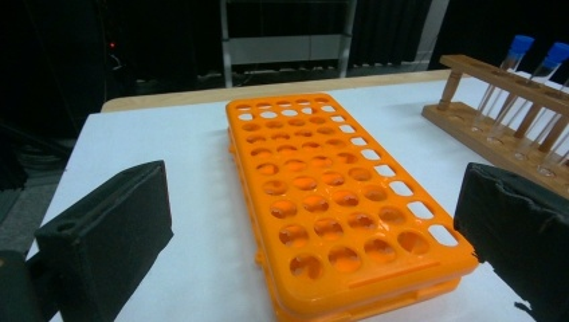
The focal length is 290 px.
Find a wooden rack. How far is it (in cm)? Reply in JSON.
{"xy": [451, 114], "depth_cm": 39.6}
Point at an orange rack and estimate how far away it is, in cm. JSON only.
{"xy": [364, 251], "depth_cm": 16.6}
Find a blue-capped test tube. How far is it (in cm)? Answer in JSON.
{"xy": [522, 42], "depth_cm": 29.0}
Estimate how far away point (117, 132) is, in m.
0.354
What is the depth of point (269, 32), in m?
2.041
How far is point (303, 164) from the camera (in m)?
0.236
